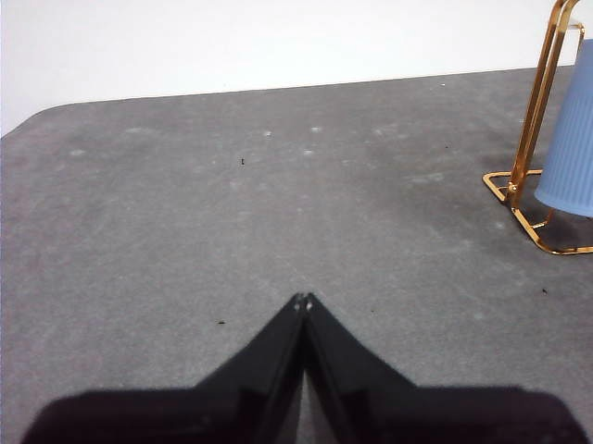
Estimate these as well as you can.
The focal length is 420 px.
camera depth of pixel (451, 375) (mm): 239
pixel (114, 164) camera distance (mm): 499
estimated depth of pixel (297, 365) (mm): 111
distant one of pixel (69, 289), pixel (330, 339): pixel (69, 289)
